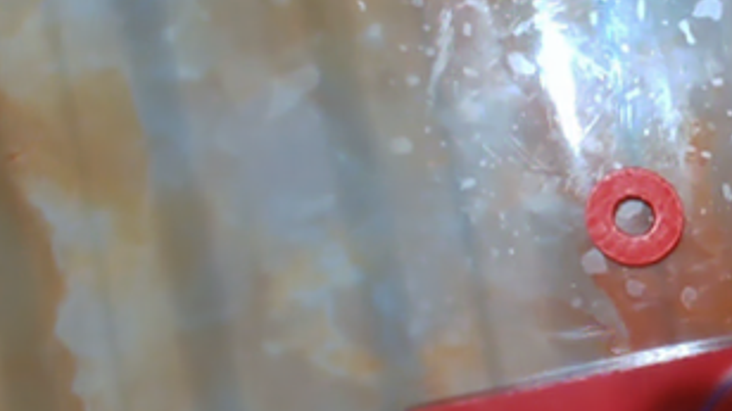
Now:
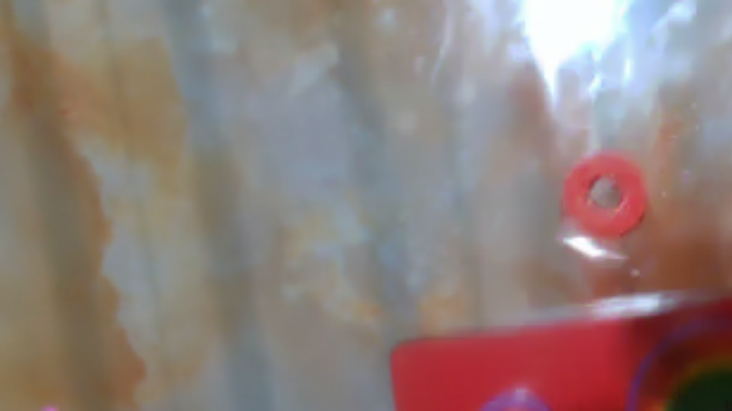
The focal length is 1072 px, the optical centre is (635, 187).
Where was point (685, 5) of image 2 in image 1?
[713, 1]
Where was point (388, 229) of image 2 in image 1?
[383, 272]
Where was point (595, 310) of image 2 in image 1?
[631, 353]
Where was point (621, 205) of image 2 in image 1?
[652, 230]
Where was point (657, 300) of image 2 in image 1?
[703, 339]
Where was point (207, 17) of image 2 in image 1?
[173, 40]
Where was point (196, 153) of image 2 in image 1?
[160, 195]
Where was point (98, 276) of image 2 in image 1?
[49, 344]
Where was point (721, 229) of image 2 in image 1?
out of view
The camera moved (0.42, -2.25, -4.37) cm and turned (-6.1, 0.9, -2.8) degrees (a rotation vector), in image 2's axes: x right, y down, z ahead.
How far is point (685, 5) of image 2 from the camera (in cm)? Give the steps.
Same point in image 1: (713, 1)
Lens distortion: small
Corrected for the turn = (713, 1) rotated by (6.1, -0.9, 2.8) degrees = (710, -115)
Disparity in y = -115 - 5 = -120 px
Pixels from centre = -115 - 187 = -302 px
Depth = (focal length · move down - pixels from centre · move ahead) / disparity = (1072 · (-2.25) - (-302) · (-4.37)) / (-120) = (-2412 - 1319.74) / (-120) = -3731.74 / (-120) = 31.1 cm
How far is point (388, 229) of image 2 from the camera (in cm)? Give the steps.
Same point in image 1: (383, 272)
Lens distortion: small
Corrected for the turn = (383, 272) rotated by (6.1, -0.9, 2.8) degrees = (365, 145)
Disparity in y = 145 - 229 = -84 px
Pixels from centre = 145 - 187 = -42 px
Depth = (focal length · move down - pixels from centre · move ahead) / disparity = (1072 · (-2.25) - (-42) · (-4.37)) / (-84) = (-2412 - 183.54) / (-84) = -2595.54 / (-84) = 30.9 cm
